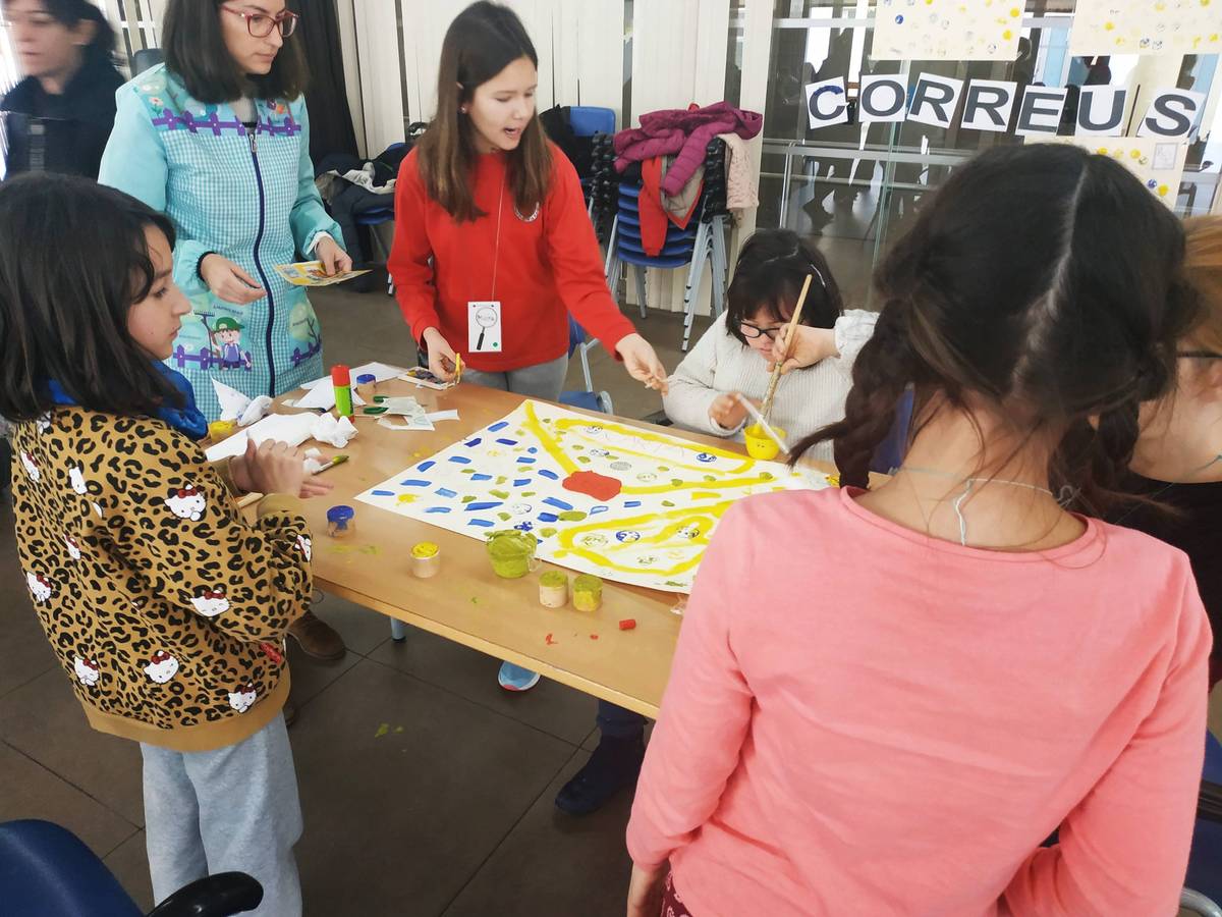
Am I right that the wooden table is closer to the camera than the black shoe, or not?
Yes
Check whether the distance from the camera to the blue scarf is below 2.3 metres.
Yes
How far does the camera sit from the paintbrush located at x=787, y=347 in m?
Roughly 1.71 metres
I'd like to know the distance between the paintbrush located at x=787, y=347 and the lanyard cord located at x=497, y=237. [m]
Roughly 0.58 metres
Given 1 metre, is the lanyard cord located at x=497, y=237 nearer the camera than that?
No
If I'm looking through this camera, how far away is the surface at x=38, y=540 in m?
Roughly 1.22 metres
